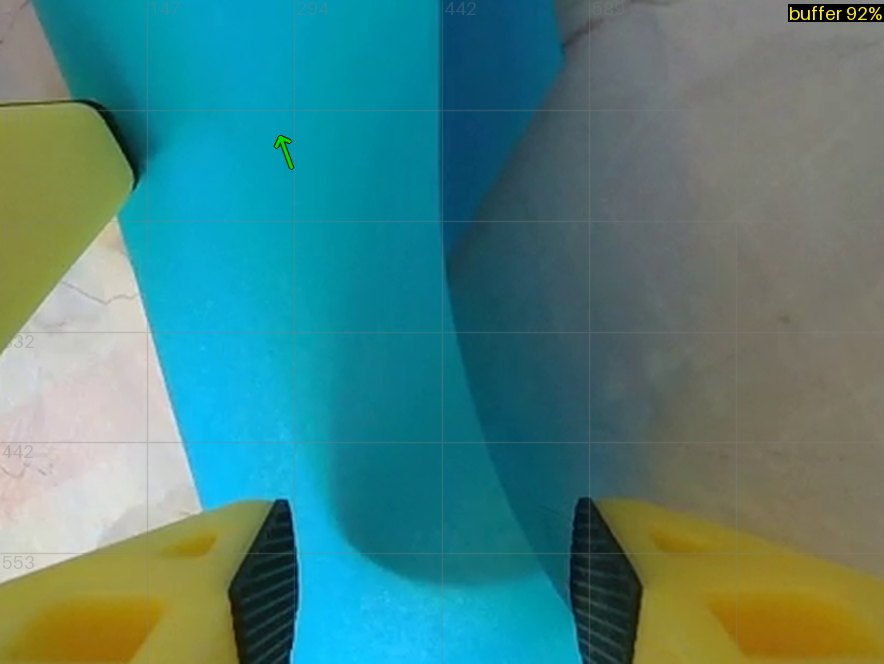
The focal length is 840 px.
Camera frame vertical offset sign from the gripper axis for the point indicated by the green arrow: up
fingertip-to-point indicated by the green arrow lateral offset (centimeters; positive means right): -1.9
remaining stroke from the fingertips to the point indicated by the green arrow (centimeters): 3.3
